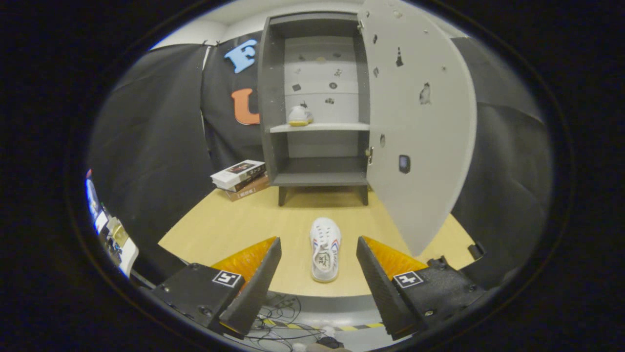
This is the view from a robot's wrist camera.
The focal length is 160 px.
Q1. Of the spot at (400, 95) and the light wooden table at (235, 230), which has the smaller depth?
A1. That's the spot at (400, 95).

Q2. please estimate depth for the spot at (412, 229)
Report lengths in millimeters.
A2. 250 mm from the camera.

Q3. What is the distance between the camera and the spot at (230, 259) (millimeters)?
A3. The depth is 94 mm.

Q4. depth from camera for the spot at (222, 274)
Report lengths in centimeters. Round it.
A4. Looks like 7 cm.

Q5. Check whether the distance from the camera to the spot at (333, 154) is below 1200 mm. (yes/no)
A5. yes

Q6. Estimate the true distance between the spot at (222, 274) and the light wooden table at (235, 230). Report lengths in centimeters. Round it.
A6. Somewhere around 51 cm.

